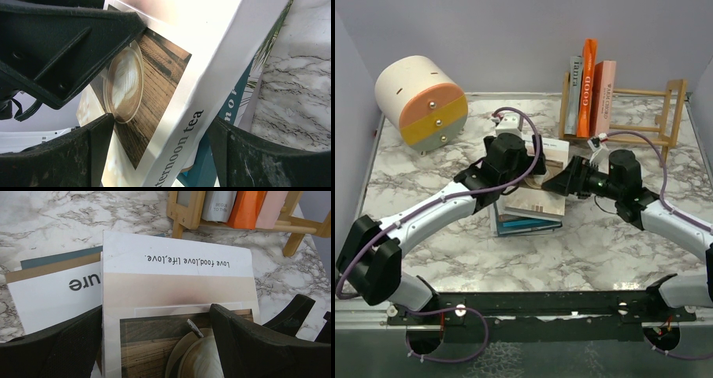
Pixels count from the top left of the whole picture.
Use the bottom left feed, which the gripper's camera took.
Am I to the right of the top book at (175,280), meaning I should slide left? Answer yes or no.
no

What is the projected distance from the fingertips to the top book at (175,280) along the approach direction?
~1.5 cm

